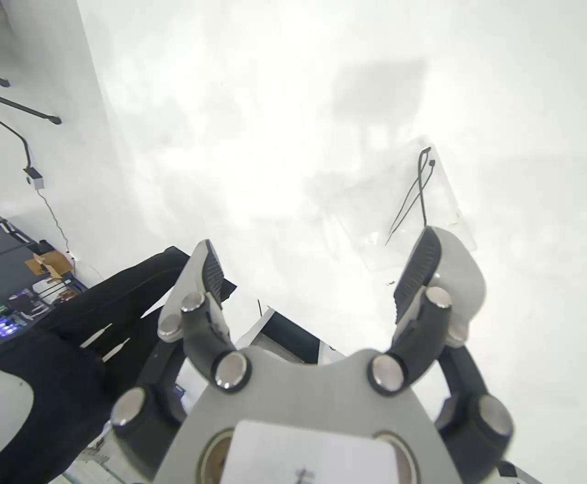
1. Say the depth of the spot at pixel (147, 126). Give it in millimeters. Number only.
279
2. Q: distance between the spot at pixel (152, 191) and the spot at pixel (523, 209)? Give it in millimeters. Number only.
479
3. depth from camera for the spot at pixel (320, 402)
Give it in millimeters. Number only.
53
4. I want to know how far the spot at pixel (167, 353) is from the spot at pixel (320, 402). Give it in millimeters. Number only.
58
